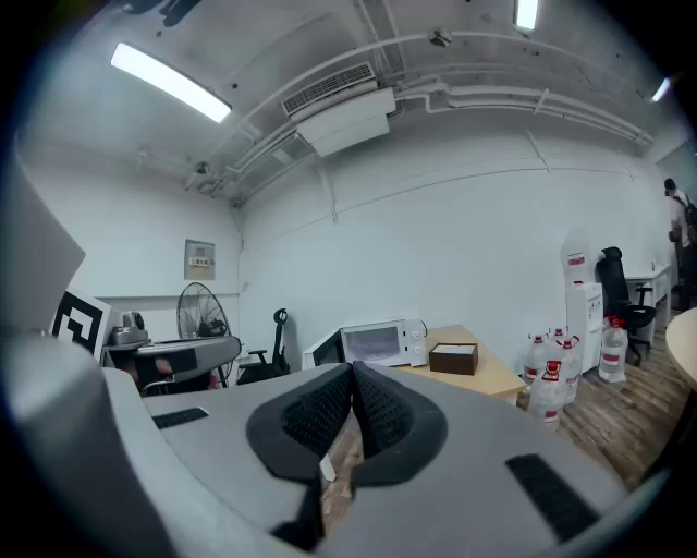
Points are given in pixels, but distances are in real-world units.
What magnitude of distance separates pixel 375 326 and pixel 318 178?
215.1 centimetres

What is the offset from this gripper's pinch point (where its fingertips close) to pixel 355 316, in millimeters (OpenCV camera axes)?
(57, 351, 1696)

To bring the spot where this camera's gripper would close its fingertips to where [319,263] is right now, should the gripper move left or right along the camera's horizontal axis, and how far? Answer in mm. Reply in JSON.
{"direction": "left", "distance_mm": 378}

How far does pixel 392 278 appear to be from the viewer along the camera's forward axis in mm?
1677

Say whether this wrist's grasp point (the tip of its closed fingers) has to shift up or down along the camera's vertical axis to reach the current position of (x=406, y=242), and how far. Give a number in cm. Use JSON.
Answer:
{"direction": "up", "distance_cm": 44.3}

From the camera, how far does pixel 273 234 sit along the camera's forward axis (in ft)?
7.591

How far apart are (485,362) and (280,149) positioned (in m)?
3.068

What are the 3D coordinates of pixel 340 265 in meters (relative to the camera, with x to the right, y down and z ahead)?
(-0.123, -0.170, 1.897)

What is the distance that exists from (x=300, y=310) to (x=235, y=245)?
5.645 ft

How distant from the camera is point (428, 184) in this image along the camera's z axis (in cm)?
156.8

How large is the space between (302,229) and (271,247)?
0.601 m

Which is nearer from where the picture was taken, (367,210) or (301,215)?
(367,210)

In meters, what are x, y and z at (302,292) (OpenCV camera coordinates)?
(-0.628, 0.161, 2.075)

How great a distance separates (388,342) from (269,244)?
2.178 meters

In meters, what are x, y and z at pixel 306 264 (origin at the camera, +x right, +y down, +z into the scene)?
(-0.568, -0.203, 2.067)

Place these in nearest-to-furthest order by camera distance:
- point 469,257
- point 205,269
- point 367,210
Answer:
point 469,257
point 367,210
point 205,269

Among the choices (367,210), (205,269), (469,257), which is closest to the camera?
(469,257)

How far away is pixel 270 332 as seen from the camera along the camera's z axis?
2259 millimetres

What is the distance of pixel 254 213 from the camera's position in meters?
2.536

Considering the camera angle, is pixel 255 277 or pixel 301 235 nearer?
pixel 301 235

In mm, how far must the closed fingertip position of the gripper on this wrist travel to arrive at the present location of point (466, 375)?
791

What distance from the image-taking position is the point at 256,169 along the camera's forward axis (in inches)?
83.17

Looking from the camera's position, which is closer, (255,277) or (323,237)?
(323,237)

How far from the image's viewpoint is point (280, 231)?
227.0 cm

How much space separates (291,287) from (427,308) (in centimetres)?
167.9

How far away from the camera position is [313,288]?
201.5cm

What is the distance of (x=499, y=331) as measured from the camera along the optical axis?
4.139 feet
